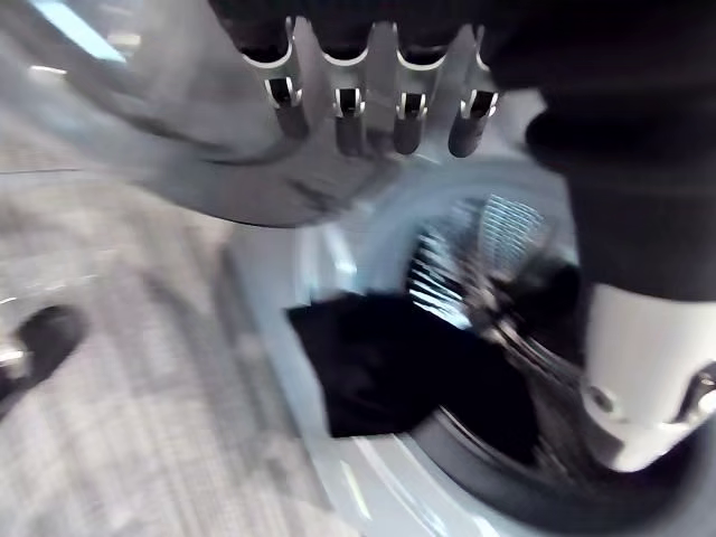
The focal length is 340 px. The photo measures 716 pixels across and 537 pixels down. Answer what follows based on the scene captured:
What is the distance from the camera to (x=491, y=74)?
0.223 ft

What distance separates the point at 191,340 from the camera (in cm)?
58.3

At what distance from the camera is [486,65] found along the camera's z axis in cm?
7.0

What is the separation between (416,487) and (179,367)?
428mm

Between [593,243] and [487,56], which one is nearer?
[487,56]

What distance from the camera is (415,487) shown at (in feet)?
1.145

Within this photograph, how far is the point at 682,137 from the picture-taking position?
58mm

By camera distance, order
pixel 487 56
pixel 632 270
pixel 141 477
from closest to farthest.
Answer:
pixel 487 56
pixel 632 270
pixel 141 477

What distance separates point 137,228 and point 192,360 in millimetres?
249

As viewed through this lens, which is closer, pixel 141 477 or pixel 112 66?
pixel 112 66

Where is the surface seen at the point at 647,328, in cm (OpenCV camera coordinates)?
(12.0, 2.2, 14.6)

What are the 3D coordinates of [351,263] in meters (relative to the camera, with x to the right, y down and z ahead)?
(-0.019, -0.014, 0.339)

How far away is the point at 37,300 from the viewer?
471 mm

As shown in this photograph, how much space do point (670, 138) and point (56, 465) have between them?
65.9 cm

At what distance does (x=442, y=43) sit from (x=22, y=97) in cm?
31.8

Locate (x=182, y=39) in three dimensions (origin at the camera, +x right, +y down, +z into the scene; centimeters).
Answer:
(-11.6, -14.6, 20.6)

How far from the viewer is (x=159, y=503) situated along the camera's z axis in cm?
48.9

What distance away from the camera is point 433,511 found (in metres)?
0.341

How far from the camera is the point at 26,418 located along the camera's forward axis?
0.429 m

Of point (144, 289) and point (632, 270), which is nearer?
point (632, 270)

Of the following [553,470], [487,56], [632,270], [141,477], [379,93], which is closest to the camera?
[487,56]

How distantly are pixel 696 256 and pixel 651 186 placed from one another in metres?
0.050

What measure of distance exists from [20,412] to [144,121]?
0.447m
